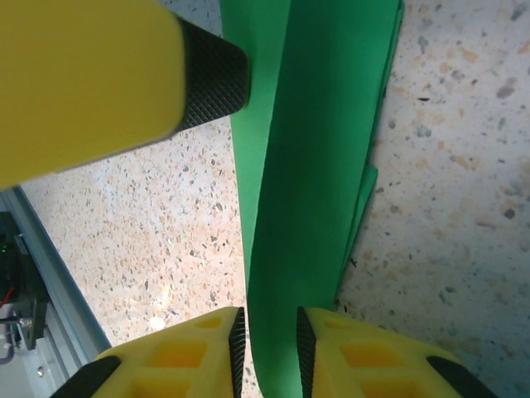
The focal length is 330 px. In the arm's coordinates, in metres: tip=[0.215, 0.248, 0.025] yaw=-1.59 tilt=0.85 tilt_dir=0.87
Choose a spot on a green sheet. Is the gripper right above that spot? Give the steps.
Green sheet: at (319, 54)
Spot straight below the gripper: (296, 313)
Offset right in the picture ≈ 0.013 m
Offset up in the picture ≈ 0.077 m
Picture right, in the arm's axes = (cos(yaw), sin(yaw)) = (cos(-1.59), sin(-1.59)) = (-0.019, -1.000)
Picture up, in the arm's axes = (-sin(yaw), cos(yaw)) = (1.000, -0.019)
Move = offset right * picture right + offset up * picture up = 0.013 * (-0.019, -1.000) + 0.077 * (1.000, -0.019) = (0.077, -0.014) m
Target = tip + move = (0.215, 0.248) + (0.077, -0.014) = (0.292, 0.234) m
Length of the move = sqrt(0.077^2 + (-0.014)^2) = 0.078 m
Lined up (within 0.02 m)? 0.078 >= 0.02, so no
